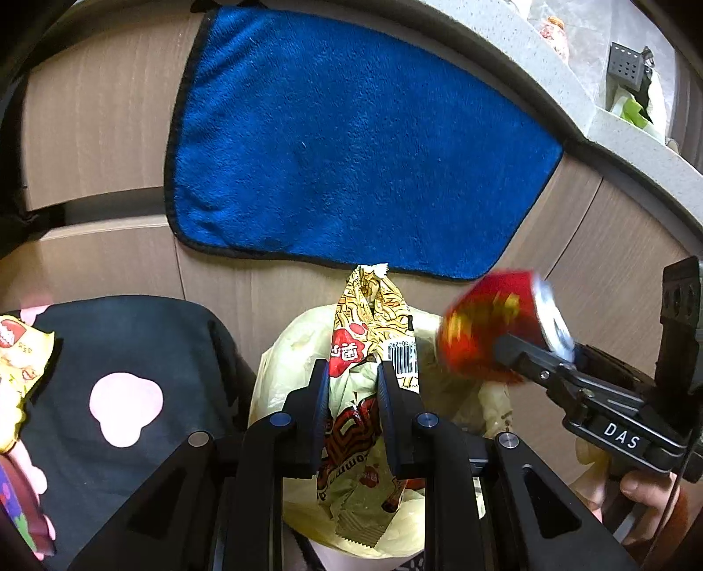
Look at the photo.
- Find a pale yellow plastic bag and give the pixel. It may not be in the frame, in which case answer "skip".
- <281, 365>
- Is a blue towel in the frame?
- Yes
